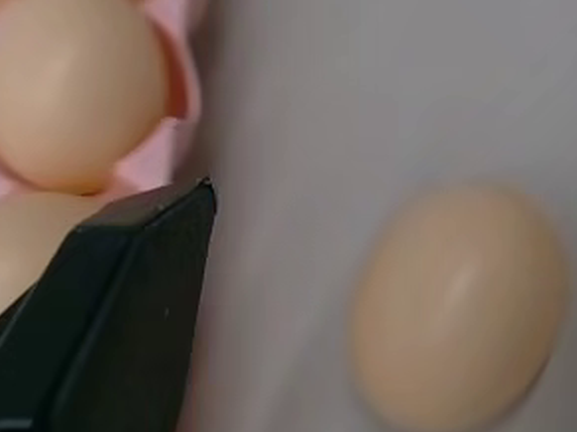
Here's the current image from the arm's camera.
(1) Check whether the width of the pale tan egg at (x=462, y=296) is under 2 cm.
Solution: No
